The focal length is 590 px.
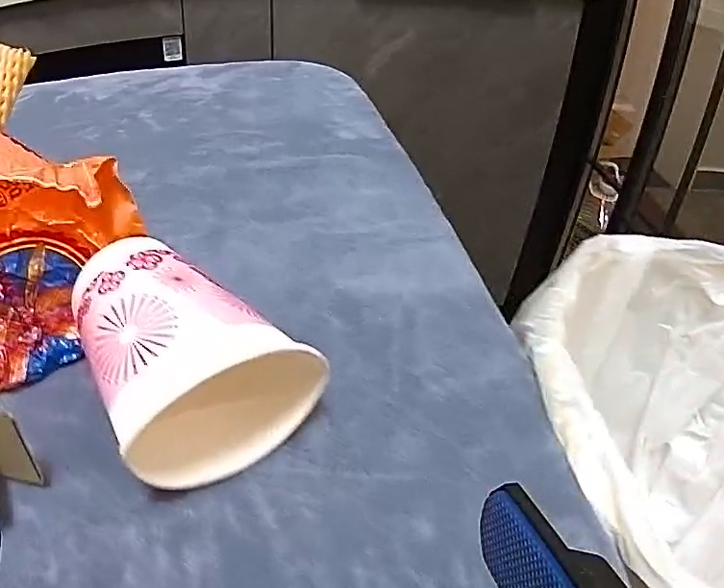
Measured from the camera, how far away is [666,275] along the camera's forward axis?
14.09 inches

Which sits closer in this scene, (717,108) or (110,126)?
(110,126)

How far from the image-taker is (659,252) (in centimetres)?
35.1

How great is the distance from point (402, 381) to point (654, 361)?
0.822ft

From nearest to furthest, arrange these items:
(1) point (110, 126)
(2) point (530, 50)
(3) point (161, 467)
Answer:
(3) point (161, 467) → (1) point (110, 126) → (2) point (530, 50)

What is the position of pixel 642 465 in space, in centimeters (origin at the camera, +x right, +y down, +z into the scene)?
(23.6, 13.3, 43.8)

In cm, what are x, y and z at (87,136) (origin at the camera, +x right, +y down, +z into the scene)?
(-18.9, -11.5, 38.2)

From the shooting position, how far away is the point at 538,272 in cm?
125.1

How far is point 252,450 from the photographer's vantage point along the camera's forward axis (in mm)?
211

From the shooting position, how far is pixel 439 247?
1.071 feet

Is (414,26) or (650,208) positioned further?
(650,208)

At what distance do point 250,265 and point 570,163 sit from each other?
0.930m

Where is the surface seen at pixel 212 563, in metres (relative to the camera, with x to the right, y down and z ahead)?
(-0.047, 0.090, 0.180)

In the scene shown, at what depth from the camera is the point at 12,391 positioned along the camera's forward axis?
215 mm

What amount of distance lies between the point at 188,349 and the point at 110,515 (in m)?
0.070

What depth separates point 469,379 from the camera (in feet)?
0.848

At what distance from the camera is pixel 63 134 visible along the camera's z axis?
38.4 cm

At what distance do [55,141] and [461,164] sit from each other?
29.67 inches

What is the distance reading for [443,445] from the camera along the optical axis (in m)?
0.231

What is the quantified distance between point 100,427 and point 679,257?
0.350 meters

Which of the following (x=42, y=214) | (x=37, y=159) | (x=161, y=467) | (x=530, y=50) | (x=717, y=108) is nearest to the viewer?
(x=161, y=467)

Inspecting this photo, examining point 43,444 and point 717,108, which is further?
point 717,108

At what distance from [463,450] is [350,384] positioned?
0.178ft
